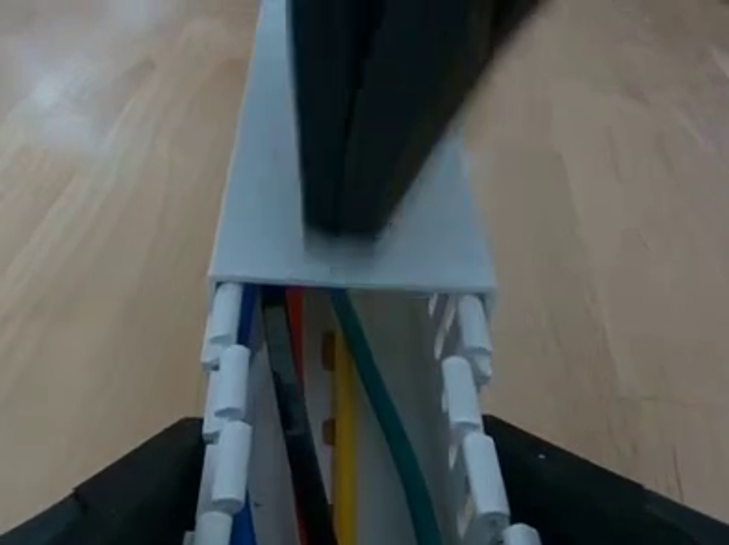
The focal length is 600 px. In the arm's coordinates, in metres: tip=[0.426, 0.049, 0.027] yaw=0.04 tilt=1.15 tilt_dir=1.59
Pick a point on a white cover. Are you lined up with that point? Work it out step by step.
White cover: at (353, 260)
Spot straight below the gripper: (336, 497)
Offset right in the picture ~ 0.000 m
Offset up in the picture ~ 0.014 m
Picture right, in the arm's axes = (cos(yaw), sin(yaw)) = (cos(0.04), sin(0.04)) = (0.999, 0.040)
Picture up, in the arm's axes = (-sin(yaw), cos(yaw)) = (-0.040, 0.999)
Move = offset right * picture right + offset up * picture up = 0.000 * (0.999, 0.040) + 0.014 * (-0.040, 0.999) = (-0.001, 0.014) m
Goal = tip + move = (0.426, 0.049) + (-0.001, 0.014) = (0.425, 0.063) m
Distance to move = sqrt((-0.001)**2 + 0.014**2) = 0.014 m
Lined up (within 0.02 m)? 0.014 < 0.02, so yes
